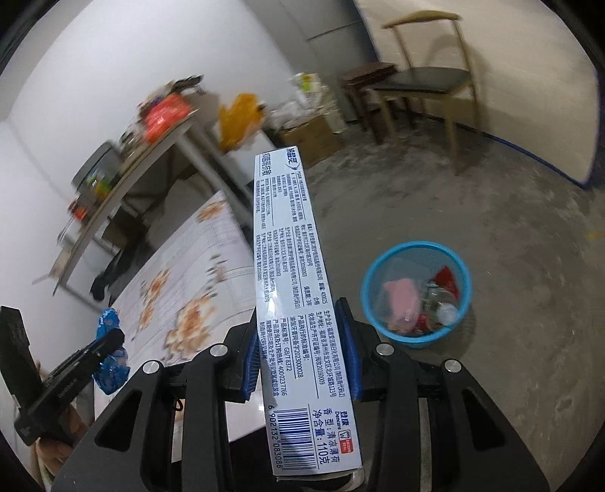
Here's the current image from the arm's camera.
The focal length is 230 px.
need distance the surface at (x=388, y=89) to the surface at (x=476, y=266)
a: 1142 mm
b: 775 mm
c: 525 mm
d: 356 mm
=> b
What's the range from the camera to the surface at (x=476, y=266)?
a: 591 mm
b: 284 mm
=> a
Which is closer to the camera if you compare the surface at (x=388, y=89) and the surface at (x=208, y=242)?
a: the surface at (x=208, y=242)
b: the surface at (x=388, y=89)
=> a
Now find how far the surface at (x=453, y=172) is from the surface at (x=215, y=218).
a: 992 mm
b: 1625 mm
c: 2663 mm
d: 605 mm
=> a
Check if the surface at (x=453, y=365) is closer to camera than the surface at (x=453, y=172).
a: No
b: Yes
=> b
How much depth separates the surface at (x=215, y=218) from the surface at (x=381, y=242)?
a: 149 mm
b: 305 mm
=> b
